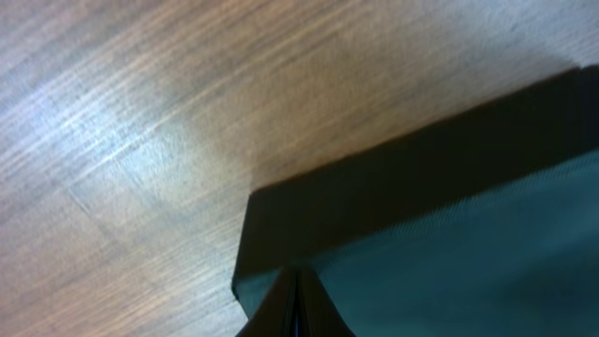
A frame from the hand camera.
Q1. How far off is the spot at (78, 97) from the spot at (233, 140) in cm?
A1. 8

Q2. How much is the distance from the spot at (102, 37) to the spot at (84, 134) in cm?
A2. 5

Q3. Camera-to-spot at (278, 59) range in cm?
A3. 16

